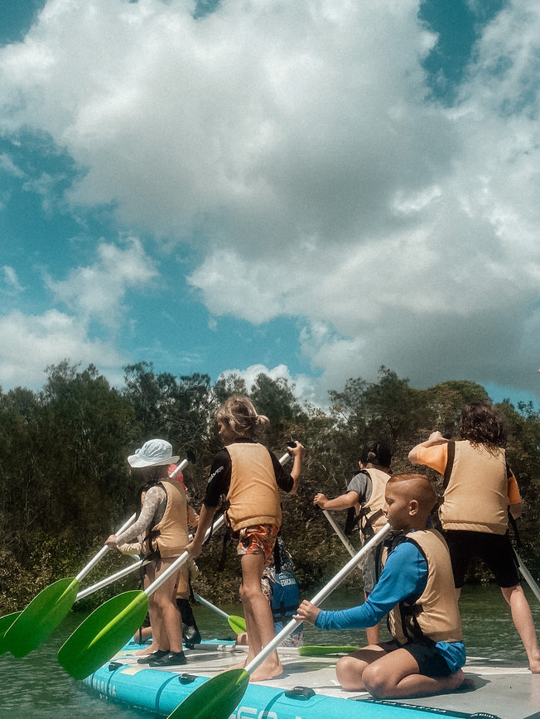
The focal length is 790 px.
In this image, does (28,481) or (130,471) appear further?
(130,471)

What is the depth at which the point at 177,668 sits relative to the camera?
242 inches

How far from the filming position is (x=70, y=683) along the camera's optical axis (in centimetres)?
751

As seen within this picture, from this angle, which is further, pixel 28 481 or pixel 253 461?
pixel 28 481

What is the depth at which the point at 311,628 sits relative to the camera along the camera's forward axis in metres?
12.1

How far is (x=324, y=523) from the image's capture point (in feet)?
80.5

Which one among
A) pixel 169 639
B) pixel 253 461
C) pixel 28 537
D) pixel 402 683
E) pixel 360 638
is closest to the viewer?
pixel 402 683

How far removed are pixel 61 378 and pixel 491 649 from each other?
3373 centimetres

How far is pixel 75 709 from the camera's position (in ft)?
19.9

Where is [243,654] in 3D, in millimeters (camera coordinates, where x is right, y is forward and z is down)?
(-226, 6892, 2484)

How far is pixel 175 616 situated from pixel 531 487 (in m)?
23.8

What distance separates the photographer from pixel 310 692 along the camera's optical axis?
14.8ft

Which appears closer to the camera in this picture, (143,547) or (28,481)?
(143,547)

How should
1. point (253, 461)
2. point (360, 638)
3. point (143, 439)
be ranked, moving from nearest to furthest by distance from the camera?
point (253, 461)
point (360, 638)
point (143, 439)

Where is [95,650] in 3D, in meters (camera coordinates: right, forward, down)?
(-1.19, 5.57, 1.98)

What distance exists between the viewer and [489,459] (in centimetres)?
512

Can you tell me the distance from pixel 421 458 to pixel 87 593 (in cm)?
336

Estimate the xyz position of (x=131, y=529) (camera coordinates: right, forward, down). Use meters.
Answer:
(-1.23, 7.17, 1.51)

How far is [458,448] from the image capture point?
5184mm

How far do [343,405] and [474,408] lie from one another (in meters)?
24.8

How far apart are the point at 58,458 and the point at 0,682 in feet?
68.8

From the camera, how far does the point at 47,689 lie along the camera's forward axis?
717 cm

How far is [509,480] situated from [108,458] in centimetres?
3070
